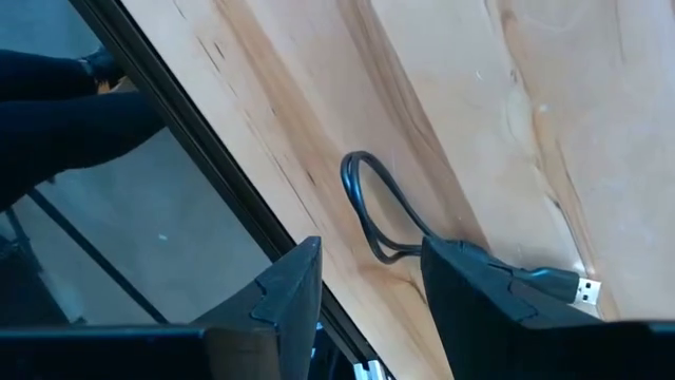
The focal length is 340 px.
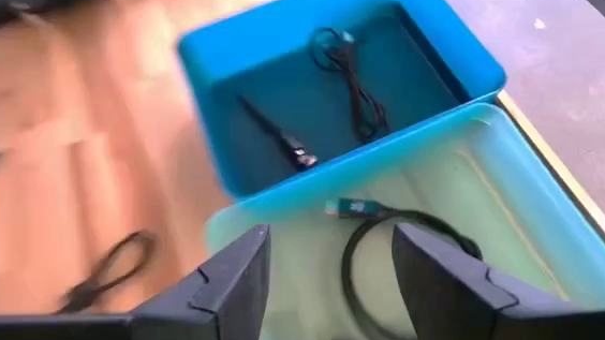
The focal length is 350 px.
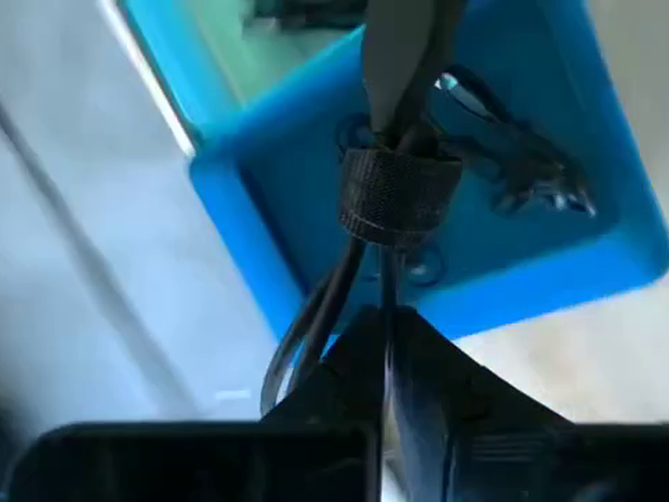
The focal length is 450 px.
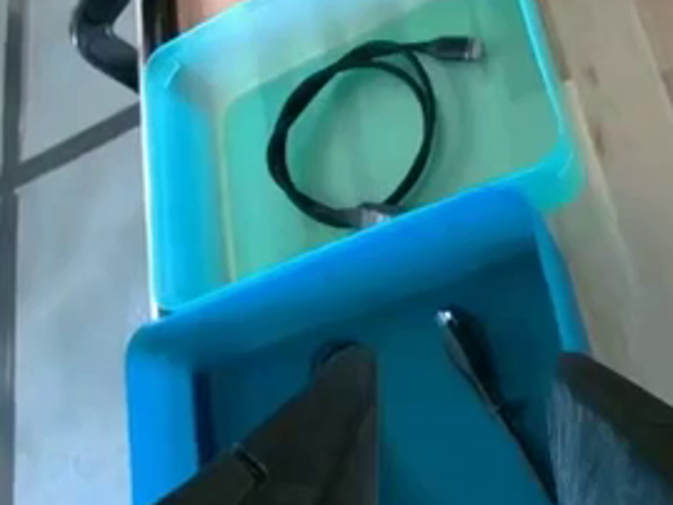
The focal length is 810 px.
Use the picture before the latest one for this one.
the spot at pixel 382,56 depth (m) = 0.087
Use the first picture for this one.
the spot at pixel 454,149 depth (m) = 0.161
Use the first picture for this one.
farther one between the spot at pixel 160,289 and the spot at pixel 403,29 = spot at pixel 160,289
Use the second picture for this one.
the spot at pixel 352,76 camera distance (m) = 0.357
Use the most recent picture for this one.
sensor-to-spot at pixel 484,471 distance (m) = 0.409
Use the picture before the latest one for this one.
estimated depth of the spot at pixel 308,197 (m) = 0.361
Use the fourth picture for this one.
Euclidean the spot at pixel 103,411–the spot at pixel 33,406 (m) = 0.240
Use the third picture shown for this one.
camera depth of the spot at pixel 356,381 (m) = 0.068
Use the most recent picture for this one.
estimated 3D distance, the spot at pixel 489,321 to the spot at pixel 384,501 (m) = 0.112
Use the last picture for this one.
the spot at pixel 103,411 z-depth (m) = 1.846
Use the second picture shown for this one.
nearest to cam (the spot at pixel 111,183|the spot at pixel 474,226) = spot at pixel 474,226
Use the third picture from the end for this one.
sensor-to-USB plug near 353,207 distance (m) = 0.316
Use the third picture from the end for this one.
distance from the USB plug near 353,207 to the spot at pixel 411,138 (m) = 0.080
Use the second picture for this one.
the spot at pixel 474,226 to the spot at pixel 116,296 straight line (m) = 0.329
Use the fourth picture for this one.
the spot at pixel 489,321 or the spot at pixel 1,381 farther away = spot at pixel 1,381
